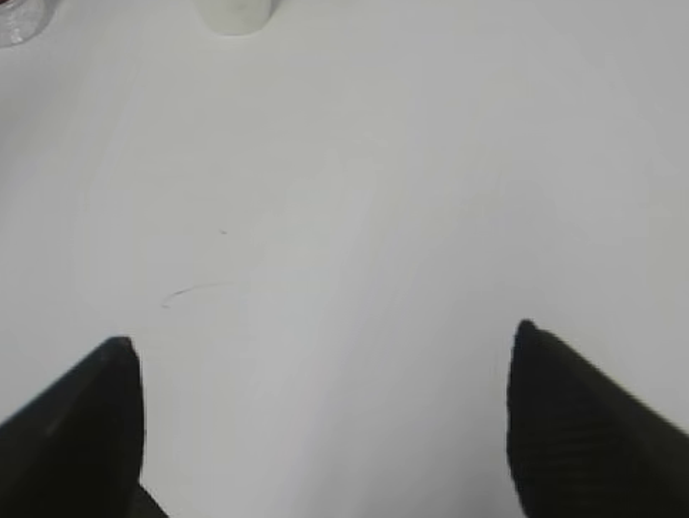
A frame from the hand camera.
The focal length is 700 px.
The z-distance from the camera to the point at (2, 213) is 42.1 cm.
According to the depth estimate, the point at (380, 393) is 36.2 cm from the camera.
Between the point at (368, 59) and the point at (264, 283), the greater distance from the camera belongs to the point at (368, 59).
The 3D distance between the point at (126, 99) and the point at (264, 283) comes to 18.0 cm.
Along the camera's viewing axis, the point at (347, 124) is 46.6 cm out.
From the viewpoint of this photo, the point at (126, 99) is 47.6 cm away.
